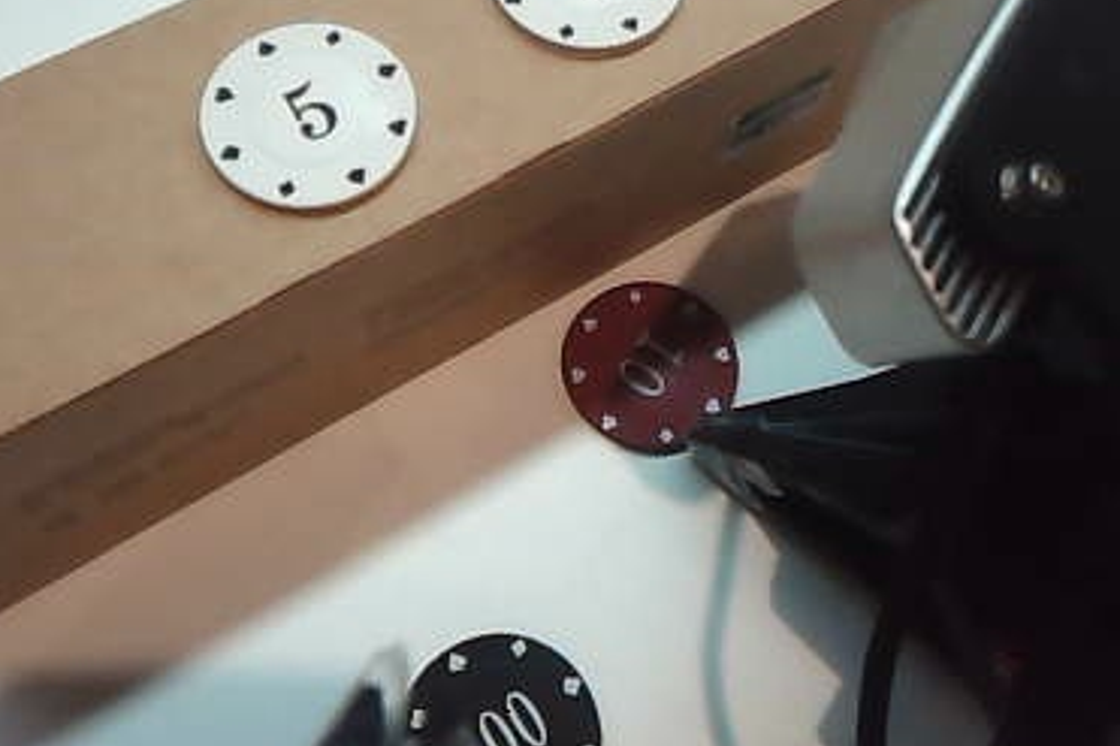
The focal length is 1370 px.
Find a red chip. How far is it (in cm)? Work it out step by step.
Pixel: (647, 351)
Opposite edges: (592, 422), (707, 306)
Span in the image = sqrt((707 - 592)^2 + (422 - 306)^2) = 163 px
Physical span: about 3.7 cm
Distance from the camera = focal length * physical span / span in the image = 1370 * 3.7 / 163 = 31.1 cm
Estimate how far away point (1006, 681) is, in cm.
20.9
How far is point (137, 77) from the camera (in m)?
0.249
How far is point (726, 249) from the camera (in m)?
0.314
